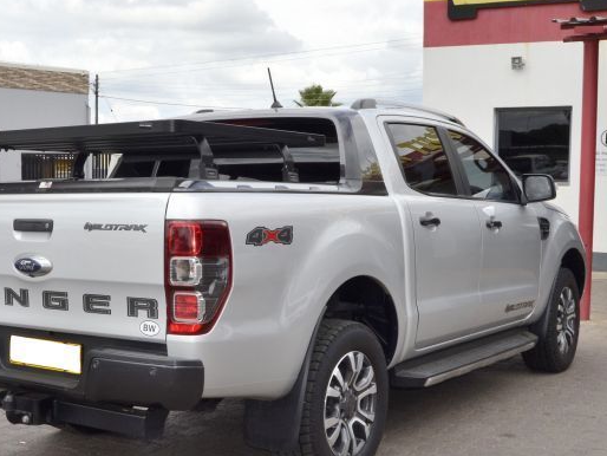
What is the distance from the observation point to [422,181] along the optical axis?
5725 mm

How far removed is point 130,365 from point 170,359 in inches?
6.6

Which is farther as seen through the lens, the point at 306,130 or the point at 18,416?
the point at 306,130

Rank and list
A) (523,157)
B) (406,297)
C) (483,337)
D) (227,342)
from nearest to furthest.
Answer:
(227,342)
(406,297)
(483,337)
(523,157)

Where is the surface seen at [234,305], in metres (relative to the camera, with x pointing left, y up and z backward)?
(0.29, -0.32, -4.04)

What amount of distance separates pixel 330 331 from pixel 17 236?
4.98 feet

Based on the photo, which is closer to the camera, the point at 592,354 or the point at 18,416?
the point at 18,416

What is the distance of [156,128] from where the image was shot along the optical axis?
413 centimetres

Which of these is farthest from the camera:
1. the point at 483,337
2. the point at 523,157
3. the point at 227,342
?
the point at 523,157

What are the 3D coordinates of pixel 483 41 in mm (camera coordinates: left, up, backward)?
(-2733, 2826, -15150)

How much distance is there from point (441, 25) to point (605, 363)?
28.1 ft

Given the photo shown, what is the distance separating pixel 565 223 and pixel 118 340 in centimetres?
444

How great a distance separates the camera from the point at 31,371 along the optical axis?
4.32 m

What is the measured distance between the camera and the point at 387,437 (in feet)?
18.5

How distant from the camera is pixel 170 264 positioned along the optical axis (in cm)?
391

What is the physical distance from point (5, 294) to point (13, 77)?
23.1 metres

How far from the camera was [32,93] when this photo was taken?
26.7m

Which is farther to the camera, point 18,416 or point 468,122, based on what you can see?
point 468,122

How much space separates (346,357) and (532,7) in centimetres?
1130

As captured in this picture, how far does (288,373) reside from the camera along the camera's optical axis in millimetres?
4337

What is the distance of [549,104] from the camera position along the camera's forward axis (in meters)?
14.8

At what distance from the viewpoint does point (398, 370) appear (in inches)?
211

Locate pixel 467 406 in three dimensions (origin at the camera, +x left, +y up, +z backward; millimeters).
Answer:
(-1072, -1175, -6436)
